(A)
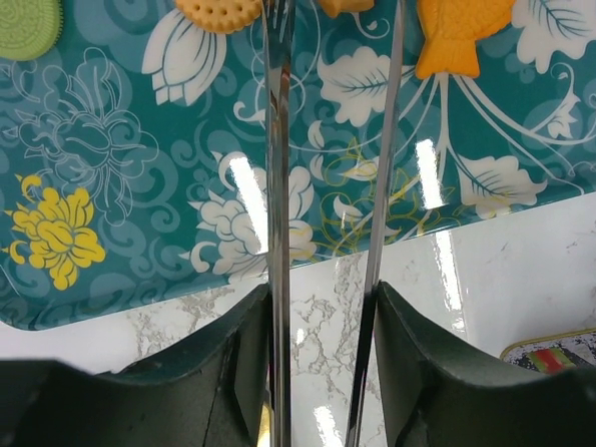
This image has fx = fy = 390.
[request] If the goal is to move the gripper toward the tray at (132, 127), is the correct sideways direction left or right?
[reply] left
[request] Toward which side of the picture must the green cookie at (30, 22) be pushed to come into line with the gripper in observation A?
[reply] right
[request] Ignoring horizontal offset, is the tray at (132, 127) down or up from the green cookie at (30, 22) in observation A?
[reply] down
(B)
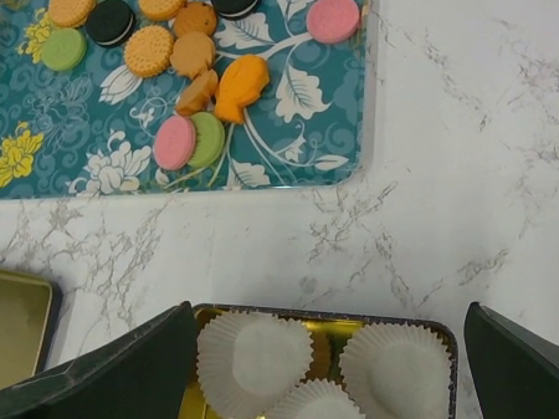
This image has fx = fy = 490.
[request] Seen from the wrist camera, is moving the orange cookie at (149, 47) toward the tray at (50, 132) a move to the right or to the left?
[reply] left
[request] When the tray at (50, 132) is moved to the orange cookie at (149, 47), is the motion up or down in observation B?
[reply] up
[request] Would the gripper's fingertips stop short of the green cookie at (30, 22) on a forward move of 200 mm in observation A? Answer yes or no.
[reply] no
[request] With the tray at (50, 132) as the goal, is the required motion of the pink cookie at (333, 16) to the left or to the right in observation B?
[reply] left
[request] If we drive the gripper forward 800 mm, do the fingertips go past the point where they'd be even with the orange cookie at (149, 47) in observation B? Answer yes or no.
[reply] yes
